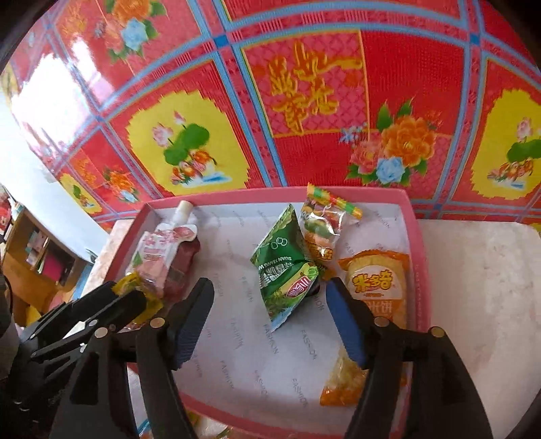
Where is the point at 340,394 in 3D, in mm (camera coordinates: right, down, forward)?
(41, 98, 87)

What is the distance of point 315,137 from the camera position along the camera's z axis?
0.409 ft

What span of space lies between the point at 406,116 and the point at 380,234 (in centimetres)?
9.2

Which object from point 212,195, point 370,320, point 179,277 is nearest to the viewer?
point 370,320

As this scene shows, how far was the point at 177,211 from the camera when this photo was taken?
20.2 cm

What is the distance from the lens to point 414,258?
112 millimetres

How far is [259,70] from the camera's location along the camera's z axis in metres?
0.093

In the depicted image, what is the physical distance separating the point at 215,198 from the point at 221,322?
0.114m

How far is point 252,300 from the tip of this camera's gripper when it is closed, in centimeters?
3.1

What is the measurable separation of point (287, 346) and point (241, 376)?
40 mm

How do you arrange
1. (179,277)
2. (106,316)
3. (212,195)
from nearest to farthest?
(106,316) → (179,277) → (212,195)

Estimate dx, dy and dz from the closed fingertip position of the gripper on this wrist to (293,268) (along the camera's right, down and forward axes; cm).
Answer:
(1.2, -1.1, -0.8)

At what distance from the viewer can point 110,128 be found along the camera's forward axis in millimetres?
137

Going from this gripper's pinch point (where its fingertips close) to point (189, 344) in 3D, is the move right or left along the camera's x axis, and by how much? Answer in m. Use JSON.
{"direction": "left", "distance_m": 0.034}

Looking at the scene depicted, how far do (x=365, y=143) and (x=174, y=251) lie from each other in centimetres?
16.5

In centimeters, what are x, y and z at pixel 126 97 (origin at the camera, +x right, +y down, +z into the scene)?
(-11.5, -10.3, 11.1)

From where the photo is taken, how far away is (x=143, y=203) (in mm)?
236

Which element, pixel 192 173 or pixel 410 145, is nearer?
pixel 410 145

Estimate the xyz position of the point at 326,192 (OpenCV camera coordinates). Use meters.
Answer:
(0.040, -0.024, 0.146)

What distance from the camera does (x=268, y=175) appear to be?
0.162 meters

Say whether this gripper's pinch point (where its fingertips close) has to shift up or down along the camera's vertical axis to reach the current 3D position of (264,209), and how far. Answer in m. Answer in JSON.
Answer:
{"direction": "up", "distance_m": 0.052}

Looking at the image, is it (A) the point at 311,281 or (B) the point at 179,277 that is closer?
(A) the point at 311,281

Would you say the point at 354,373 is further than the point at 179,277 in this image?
No

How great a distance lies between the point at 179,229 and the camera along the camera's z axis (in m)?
0.180

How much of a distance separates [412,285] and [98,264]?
0.377 m

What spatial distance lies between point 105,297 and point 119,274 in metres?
0.056

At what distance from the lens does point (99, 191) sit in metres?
0.230
